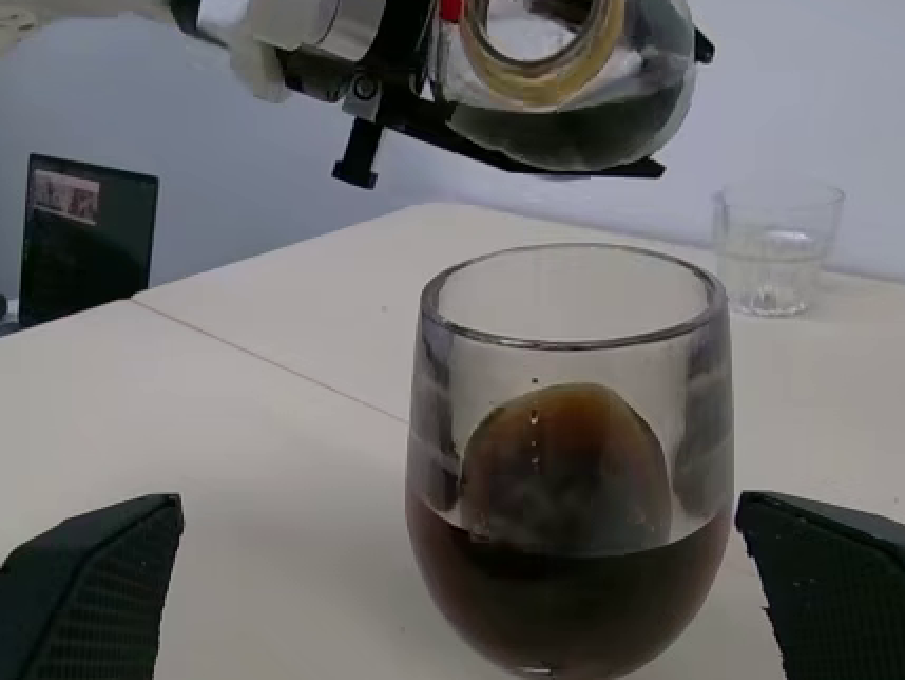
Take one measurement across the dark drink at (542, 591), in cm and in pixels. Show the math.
Physical span: about 6.0 cm
Opposite edges: (426, 588), (704, 597)
Span in pixels = sqrt((704 - 426)^2 + (597 - 588)^2) = 278 px
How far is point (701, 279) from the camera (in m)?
0.17
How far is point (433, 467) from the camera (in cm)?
17.3
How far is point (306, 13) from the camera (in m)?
0.17
